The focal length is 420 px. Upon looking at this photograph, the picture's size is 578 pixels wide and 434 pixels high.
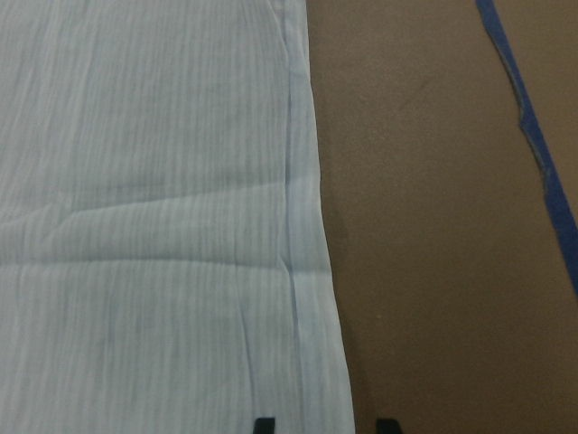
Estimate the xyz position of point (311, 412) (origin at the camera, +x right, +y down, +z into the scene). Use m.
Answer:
(0.008, 0.077, 0.163)

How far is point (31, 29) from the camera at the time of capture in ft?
0.856

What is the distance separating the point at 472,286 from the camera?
178 mm

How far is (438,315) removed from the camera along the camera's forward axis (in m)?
0.175

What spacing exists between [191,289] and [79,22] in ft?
0.624

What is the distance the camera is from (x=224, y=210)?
201 millimetres

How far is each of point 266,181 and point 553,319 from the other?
5.40 inches

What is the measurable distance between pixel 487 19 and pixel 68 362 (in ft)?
0.902

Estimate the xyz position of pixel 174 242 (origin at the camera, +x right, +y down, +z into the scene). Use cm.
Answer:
(-5.4, 1.3, 19.7)

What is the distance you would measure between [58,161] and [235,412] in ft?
0.515

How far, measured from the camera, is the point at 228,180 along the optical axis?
0.207m

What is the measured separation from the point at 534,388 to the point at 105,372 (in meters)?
0.174

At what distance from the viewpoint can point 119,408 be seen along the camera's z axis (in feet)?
0.562

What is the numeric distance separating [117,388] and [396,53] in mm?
215

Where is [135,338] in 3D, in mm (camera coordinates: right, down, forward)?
(-67, 53, 182)

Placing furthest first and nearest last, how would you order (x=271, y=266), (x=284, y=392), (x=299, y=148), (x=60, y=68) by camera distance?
(x=60, y=68), (x=299, y=148), (x=271, y=266), (x=284, y=392)

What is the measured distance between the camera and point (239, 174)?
0.208 meters

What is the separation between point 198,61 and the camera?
9.40 inches

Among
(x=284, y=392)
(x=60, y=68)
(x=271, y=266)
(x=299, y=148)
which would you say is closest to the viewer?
(x=284, y=392)

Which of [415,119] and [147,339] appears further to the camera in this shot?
[415,119]

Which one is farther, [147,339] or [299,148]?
[299,148]

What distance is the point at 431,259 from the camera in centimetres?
18.4
